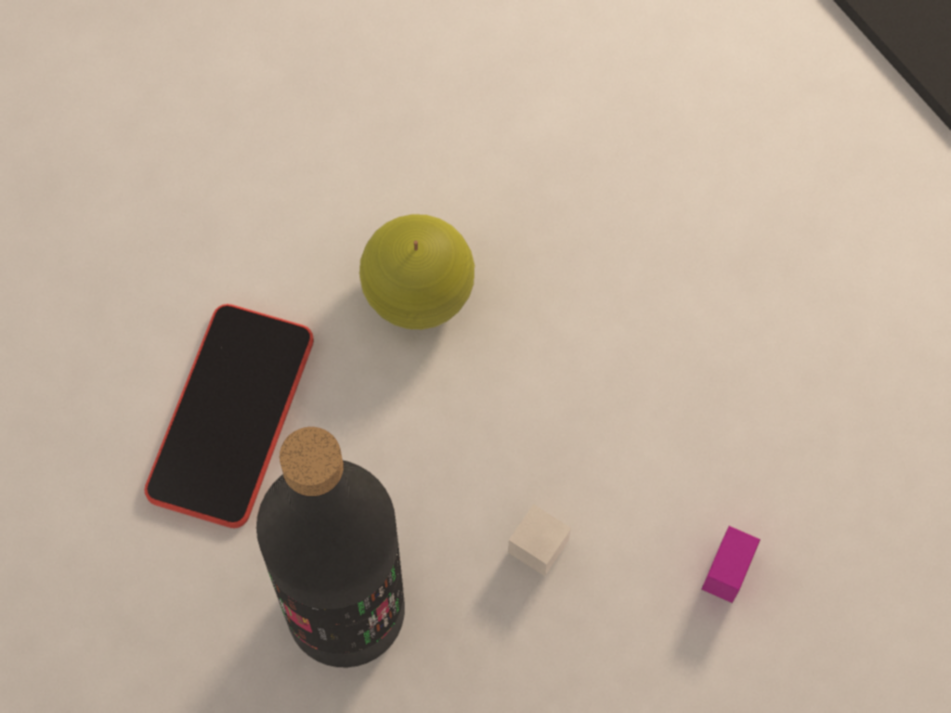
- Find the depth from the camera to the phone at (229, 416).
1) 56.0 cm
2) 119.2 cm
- 2)
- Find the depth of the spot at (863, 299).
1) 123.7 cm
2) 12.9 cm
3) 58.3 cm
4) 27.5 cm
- 1)
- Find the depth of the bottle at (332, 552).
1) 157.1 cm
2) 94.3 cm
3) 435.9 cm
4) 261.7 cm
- 2)
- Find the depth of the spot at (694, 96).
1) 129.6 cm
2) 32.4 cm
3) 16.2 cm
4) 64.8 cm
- 1)
